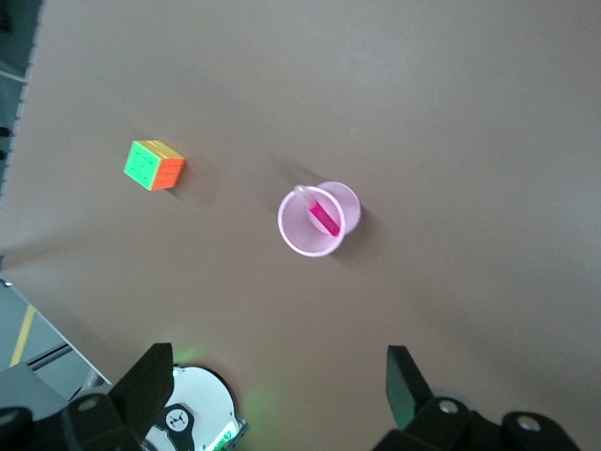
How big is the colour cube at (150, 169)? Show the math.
Actual size ≈ 8.6 cm
Edges: (143, 187), (163, 142)
Apparent size = √((163 − 143)² + (187 − 142)²) = 49 px
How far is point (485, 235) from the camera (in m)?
0.480
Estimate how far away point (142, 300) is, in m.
0.740
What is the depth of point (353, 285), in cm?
56.4
